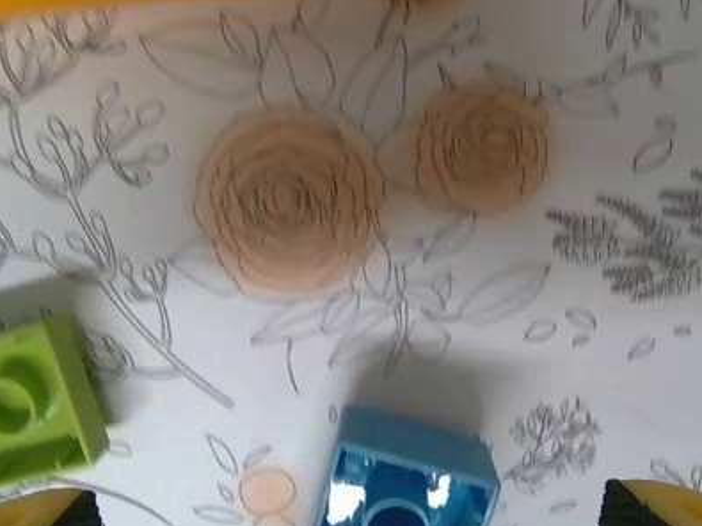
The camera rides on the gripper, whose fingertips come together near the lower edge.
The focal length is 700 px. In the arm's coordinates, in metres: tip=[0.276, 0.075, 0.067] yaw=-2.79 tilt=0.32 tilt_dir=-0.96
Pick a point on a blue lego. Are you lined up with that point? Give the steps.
Blue lego: pixel (411, 493)
Going straight down, the gripper lands at: (370, 383)
Gap right in the picture ≈ 0.010 m
Gap up in the picture ≈ -0.017 m
Picture right, in the arm's axes = (cos(yaw), sin(yaw)) = (cos(-2.79), sin(-2.79)) = (-0.939, -0.344)
Picture up, in the arm's axes = (-sin(yaw), cos(yaw)) = (0.344, -0.939)
Move = gap right · picture right + gap up · picture up = 0.010 · (-0.939, -0.344) + (-0.017) · (0.344, -0.939) = (-0.015, 0.013) m
New position = tip + move = (0.276, 0.075) + (-0.015, 0.013) = (0.261, 0.088) m
Distance to move = √((-0.015)² + 0.013²) = 0.01985 m
Lined up (within 0.02 m)? 0.01985 < 0.02, so yes
